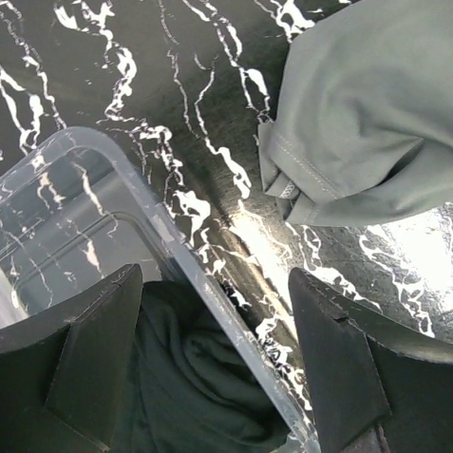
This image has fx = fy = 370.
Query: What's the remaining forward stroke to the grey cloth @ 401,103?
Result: The approach depth from the fingertips to the grey cloth @ 401,103 is about 18.2 centimetres.
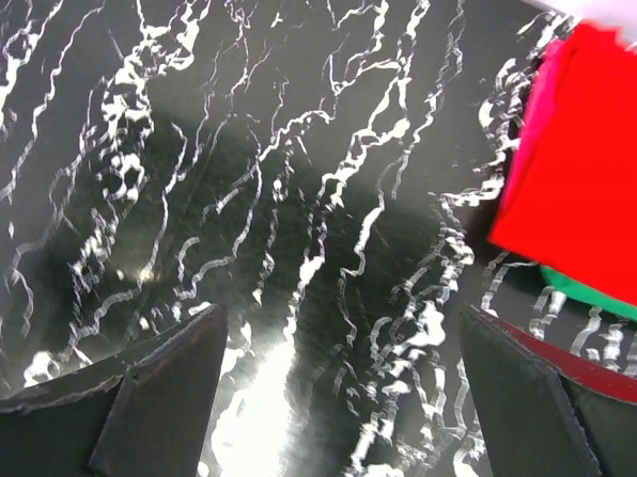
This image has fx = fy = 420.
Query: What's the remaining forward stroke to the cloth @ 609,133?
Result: The approach depth from the fingertips to the cloth @ 609,133 is about 22.1 centimetres.
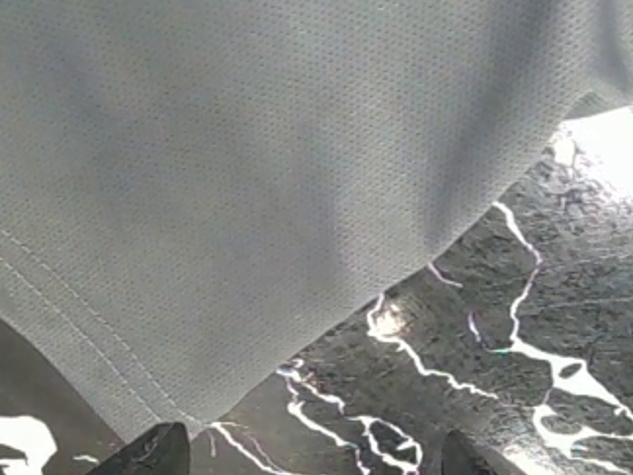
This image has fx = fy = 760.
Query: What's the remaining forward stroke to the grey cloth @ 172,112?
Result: The approach depth from the fingertips to the grey cloth @ 172,112 is about 7.4 centimetres.
